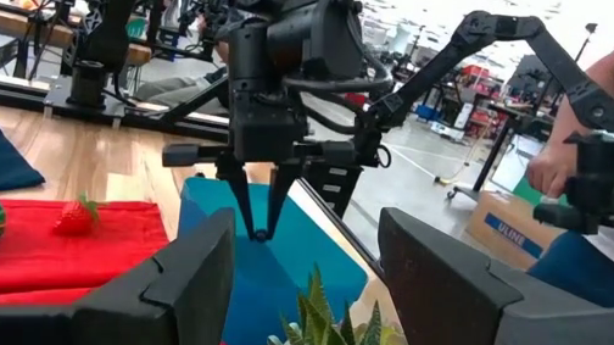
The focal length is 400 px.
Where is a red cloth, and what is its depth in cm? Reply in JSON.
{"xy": [34, 266], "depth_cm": 32.7}
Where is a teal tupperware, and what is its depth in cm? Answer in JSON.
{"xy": [274, 263], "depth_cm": 45.2}
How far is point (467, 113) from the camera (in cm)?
444.7
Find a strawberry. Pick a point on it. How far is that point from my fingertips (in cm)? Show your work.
Where the fingertips would meet: pixel (315, 228), depth: about 11.0 cm
Strawberry: pixel (77, 221), depth: about 38.9 cm
Forward = object depth - fingertip depth = 38.9 - 11.0 = 27.9 cm
Right of the fingertips: about -20.9 cm
Down from the fingertips: about 4.2 cm
Distance = sqrt(forward^2 + right^2 + down^2) = sqrt(27.9^2 + (-20.9)^2 + 4.2^2) = 35.1 cm
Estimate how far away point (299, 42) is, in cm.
32.1
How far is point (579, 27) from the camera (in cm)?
348.9
